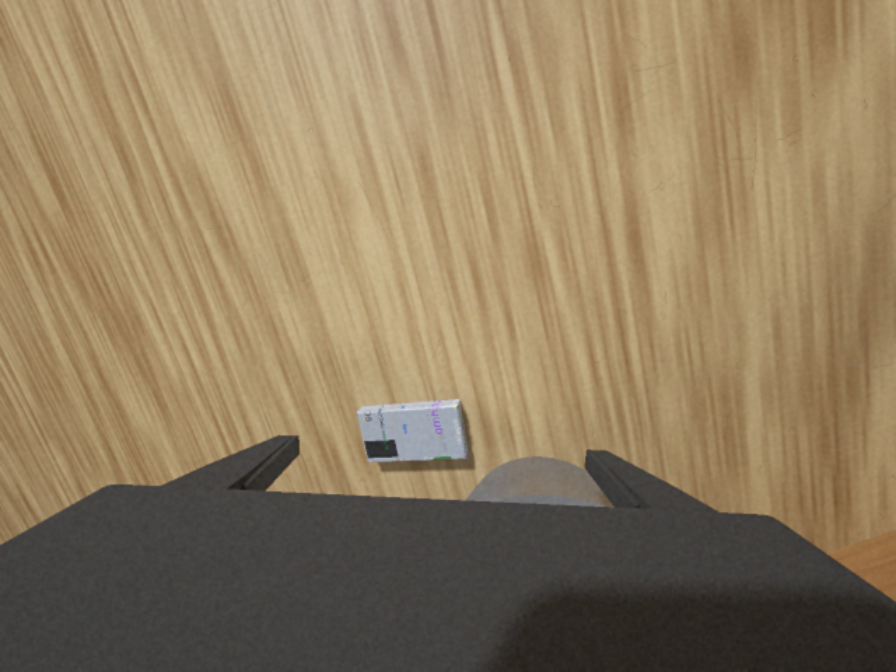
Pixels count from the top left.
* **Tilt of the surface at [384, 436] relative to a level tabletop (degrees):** 0
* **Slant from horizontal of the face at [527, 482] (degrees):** 74
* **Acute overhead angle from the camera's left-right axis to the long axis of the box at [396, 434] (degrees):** 9
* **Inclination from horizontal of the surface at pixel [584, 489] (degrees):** 74
